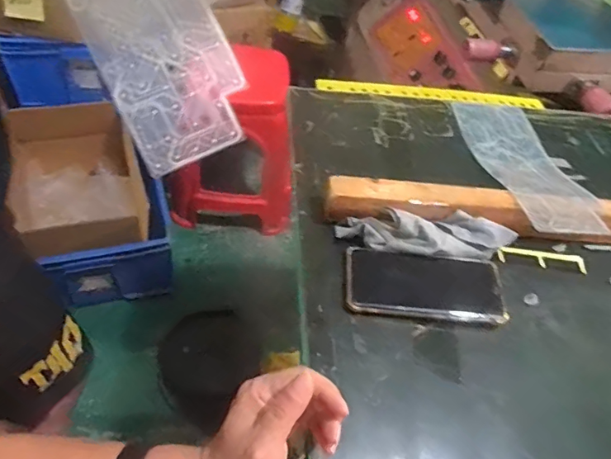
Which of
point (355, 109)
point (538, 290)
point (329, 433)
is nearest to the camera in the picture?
point (329, 433)

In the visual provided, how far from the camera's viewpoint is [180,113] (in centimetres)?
44.8

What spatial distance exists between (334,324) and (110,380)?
851 millimetres

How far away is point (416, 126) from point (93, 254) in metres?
0.77

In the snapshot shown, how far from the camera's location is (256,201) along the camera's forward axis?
1.46 m

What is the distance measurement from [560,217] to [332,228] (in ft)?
0.85

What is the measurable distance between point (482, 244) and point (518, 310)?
7.8cm

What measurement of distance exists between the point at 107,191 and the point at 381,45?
872 millimetres

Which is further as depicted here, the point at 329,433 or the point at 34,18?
the point at 34,18

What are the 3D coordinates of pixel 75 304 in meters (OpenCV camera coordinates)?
(-0.559, 0.182, 1.183)

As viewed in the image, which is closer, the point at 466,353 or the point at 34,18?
the point at 466,353

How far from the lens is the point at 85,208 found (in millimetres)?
1415

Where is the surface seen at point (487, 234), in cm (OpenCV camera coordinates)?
(20.1, 0.5, 53.6)

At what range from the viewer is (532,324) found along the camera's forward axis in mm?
507

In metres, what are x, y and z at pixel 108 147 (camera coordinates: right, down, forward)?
(-0.605, -0.252, 1.495)

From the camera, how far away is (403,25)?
1253mm

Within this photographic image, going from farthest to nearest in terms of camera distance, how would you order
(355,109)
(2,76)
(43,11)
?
(2,76)
(43,11)
(355,109)

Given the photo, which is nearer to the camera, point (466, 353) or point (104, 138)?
point (466, 353)

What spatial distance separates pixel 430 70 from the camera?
1.12 metres

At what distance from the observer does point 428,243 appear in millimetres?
522

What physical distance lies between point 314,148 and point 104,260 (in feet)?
2.27

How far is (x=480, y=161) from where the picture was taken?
641 mm

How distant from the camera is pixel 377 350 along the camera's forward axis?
1.518 feet
